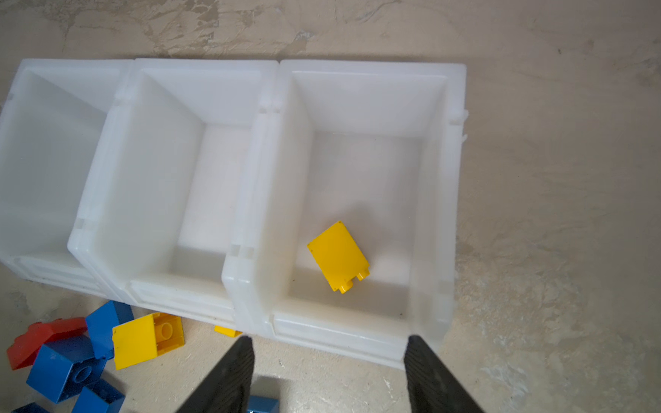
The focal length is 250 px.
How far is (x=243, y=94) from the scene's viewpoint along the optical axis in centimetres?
20.0

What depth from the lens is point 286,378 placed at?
21.1cm

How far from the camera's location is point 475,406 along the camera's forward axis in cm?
6.4

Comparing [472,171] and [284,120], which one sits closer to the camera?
[284,120]

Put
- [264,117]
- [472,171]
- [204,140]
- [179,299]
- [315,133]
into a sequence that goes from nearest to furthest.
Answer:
[264,117]
[179,299]
[472,171]
[315,133]
[204,140]

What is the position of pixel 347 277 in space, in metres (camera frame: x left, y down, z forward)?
(-0.012, 0.048, 0.185)

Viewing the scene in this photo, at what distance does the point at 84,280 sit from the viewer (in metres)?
0.219

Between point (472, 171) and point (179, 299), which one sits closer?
point (179, 299)

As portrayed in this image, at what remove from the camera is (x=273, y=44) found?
0.279 meters

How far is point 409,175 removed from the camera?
22.3cm

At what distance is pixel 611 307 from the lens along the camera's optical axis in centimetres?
18.3

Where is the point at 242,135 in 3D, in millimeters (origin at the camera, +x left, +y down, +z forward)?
(89, -67, 258)

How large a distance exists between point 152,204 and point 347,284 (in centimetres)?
18.4

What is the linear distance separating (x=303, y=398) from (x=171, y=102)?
0.856 ft

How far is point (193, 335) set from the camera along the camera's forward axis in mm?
232

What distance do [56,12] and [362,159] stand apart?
0.477 meters

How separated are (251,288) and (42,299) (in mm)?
286

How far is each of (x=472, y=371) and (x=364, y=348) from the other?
0.302 ft

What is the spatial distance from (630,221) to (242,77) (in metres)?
0.303

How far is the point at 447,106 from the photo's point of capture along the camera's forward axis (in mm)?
149

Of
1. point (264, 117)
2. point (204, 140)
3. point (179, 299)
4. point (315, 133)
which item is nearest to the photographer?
point (264, 117)

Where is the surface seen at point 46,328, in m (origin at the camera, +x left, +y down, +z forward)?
(0.255, 0.102, 0.226)

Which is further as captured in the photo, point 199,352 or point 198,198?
point 198,198
